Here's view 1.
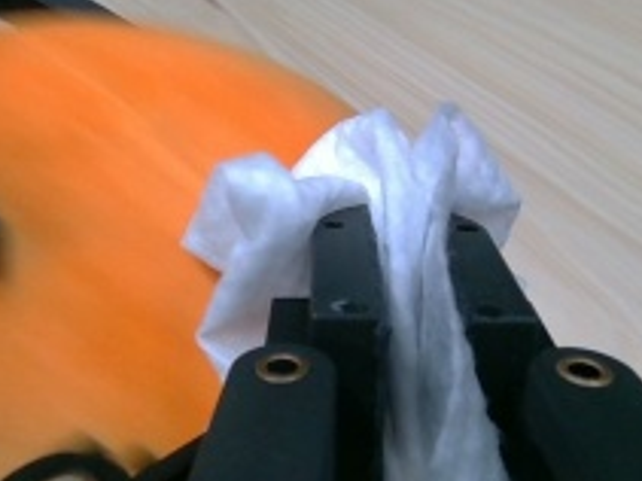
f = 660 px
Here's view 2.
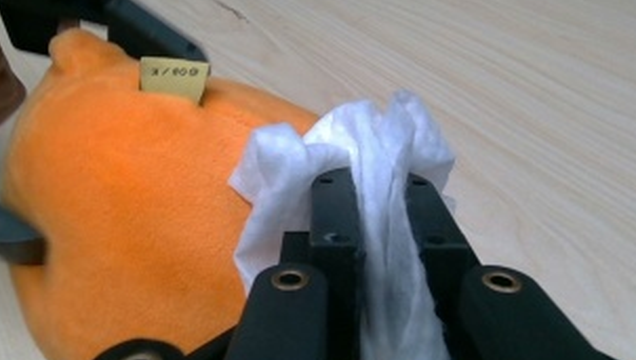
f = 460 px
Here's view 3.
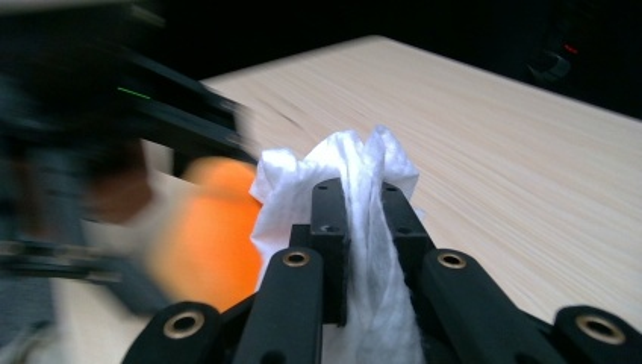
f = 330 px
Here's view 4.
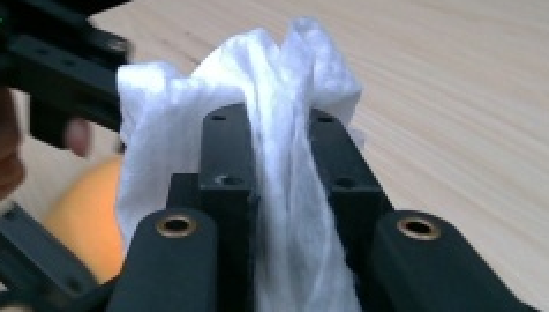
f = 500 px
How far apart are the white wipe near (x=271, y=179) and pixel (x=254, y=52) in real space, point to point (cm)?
~4.2 cm
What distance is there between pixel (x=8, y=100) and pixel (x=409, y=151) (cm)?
~24.3 cm
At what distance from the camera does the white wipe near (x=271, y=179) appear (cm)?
~8.7 cm
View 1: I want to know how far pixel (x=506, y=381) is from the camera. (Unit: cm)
~7.6 cm
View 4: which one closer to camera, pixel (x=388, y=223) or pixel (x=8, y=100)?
Pixel (x=388, y=223)
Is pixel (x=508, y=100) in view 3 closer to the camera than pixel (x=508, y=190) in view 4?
Nope
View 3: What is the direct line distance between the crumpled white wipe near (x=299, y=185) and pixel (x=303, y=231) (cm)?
~1.7 cm
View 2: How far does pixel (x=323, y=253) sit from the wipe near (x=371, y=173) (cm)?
~3.0 cm
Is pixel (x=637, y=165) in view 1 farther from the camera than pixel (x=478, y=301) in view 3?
Yep
